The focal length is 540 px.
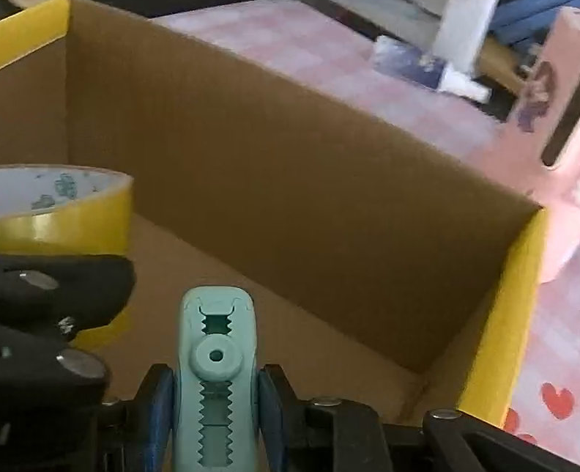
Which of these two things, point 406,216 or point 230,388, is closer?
point 230,388

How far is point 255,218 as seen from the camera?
10.16 inches

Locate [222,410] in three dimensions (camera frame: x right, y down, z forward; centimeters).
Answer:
(-1.5, 4.0, 12.0)

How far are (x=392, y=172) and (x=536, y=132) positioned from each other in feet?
0.41

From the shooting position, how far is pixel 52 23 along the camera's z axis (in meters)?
0.23

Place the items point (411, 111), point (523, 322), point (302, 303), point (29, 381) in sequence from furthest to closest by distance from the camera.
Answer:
point (411, 111) → point (302, 303) → point (523, 322) → point (29, 381)

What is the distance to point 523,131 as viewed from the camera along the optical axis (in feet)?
0.96

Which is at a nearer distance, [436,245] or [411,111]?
[436,245]

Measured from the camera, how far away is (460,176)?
0.20m

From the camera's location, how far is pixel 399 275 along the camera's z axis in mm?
243

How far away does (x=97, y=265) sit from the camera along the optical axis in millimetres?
115

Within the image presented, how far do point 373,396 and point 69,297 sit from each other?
185mm

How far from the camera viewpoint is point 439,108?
46.9 centimetres

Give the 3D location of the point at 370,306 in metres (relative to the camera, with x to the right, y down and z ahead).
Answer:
(0.039, 0.033, 0.260)

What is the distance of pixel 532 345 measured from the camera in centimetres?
30.0

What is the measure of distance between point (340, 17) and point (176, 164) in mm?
408

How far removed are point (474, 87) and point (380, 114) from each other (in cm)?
11.5

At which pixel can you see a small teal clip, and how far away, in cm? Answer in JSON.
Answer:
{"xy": [217, 391], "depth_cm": 12.2}
